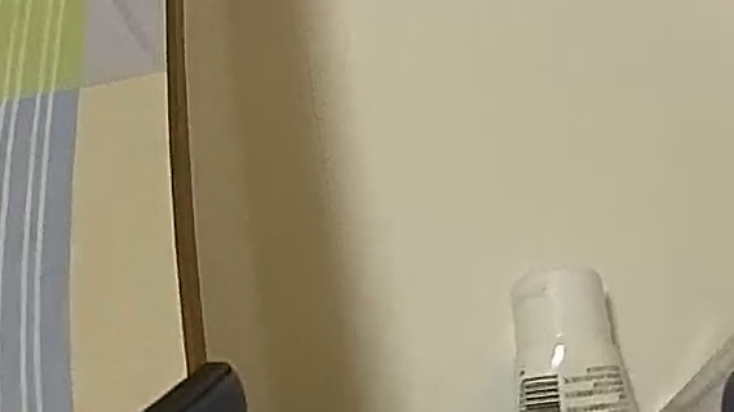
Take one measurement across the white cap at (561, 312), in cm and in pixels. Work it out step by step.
True size: about 2.7 cm
Opposite edges: (514, 321), (606, 305)
Size in the image = sqrt((606 - 514)^2 + (321 - 305)^2) = 93 px
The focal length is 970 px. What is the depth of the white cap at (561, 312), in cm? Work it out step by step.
Depth = focal length * true size / size in the image = 970 * 2.7 / 93 = 28.2 cm
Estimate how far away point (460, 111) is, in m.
0.345
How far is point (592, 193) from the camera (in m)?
0.331
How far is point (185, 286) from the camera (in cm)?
17.6
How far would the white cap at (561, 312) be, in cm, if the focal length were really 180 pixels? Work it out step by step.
Depth = focal length * true size / size in the image = 180 * 2.7 / 93 = 5.2 cm
